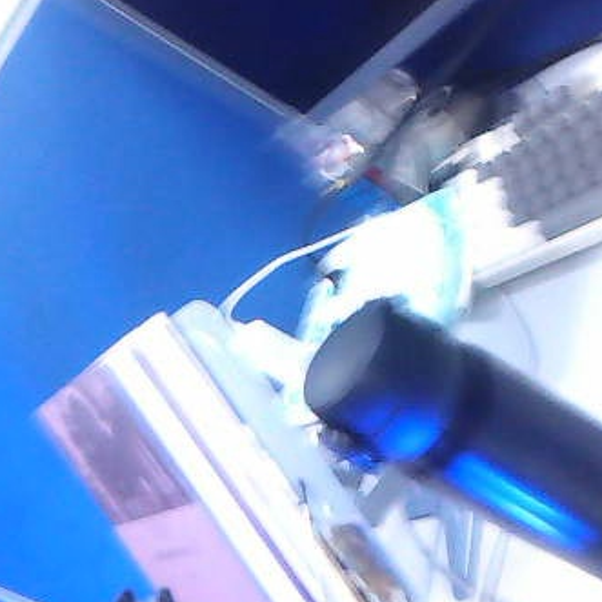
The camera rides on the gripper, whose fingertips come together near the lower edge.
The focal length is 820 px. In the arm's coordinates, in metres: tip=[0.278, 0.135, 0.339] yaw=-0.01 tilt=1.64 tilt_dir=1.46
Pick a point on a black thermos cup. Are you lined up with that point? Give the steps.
Black thermos cup: at (541, 482)
Spot straight below the gripper: right of the image
Error right in the image ~ -0.050 m
Error up in the image ~ 0.213 m
Image right, in the arm's axes = (cos(yaw), sin(yaw)) = (cos(-0.01), sin(-0.01)) = (1.000, -0.010)
Image up, in the arm's axes = (-sin(yaw), cos(yaw)) = (0.010, 1.000)
Move = error right * image right + error up * image up = -0.050 * (1.000, -0.010) + 0.213 * (0.010, 1.000) = (-0.048, 0.213) m
New position = tip + move = (0.278, 0.135) + (-0.048, 0.213) = (0.230, 0.348) m
Length of the move = sqrt((-0.048)**2 + 0.213**2) = 0.218 m
Lined up (within 0.02 m)? 0.218 >= 0.02, so no
